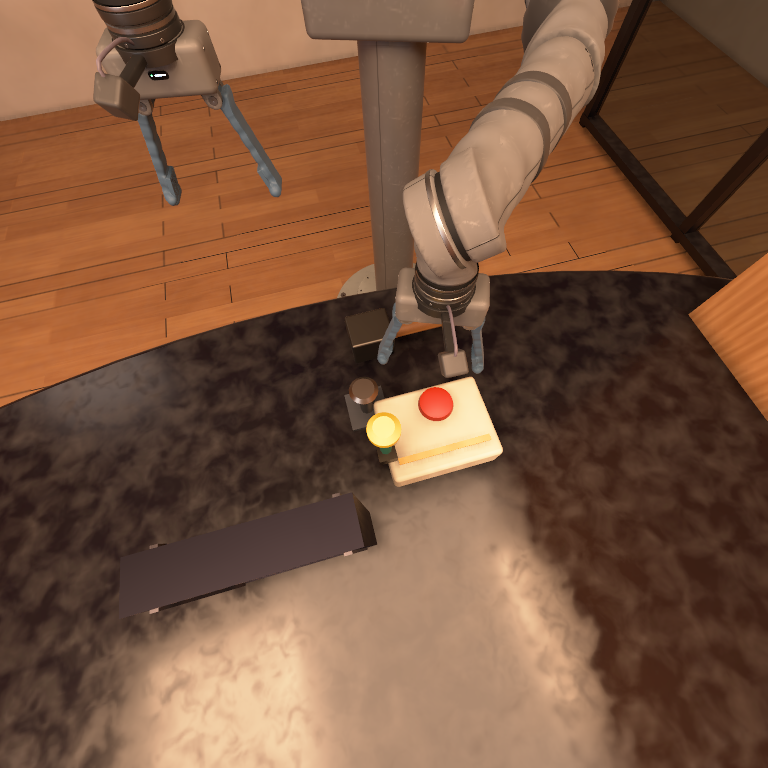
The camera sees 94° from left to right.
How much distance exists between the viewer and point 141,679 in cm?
50.5

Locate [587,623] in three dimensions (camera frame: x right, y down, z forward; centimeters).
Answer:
(29.3, 34.5, 51.6)

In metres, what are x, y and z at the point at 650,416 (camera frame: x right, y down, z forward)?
(0.474, 0.058, 0.637)

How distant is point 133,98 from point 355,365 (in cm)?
46.8

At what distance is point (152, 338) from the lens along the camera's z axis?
1658mm

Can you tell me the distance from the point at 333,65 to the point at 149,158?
56.35 inches

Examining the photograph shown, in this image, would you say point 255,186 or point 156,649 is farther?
point 255,186

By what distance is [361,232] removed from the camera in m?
1.89

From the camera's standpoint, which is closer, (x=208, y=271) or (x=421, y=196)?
(x=421, y=196)

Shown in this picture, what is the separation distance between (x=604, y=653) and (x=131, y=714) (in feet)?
2.16

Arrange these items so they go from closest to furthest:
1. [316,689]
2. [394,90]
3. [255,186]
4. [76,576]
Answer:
1. [316,689]
2. [76,576]
3. [394,90]
4. [255,186]

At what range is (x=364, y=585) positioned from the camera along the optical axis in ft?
1.78

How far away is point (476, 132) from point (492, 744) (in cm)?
70.1

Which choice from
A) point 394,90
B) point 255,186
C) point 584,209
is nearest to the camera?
point 394,90

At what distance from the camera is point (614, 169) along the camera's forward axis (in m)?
2.02

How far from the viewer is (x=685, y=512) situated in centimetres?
57.1

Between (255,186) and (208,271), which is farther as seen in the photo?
(255,186)

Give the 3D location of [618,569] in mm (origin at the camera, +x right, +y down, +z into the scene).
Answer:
(355, 281, 542)

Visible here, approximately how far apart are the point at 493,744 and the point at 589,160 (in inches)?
101.79

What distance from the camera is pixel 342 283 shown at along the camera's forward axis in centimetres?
175.3

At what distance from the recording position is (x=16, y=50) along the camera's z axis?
6.961 ft

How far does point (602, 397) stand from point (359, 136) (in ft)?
7.42

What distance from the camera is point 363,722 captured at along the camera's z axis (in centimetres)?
47.9
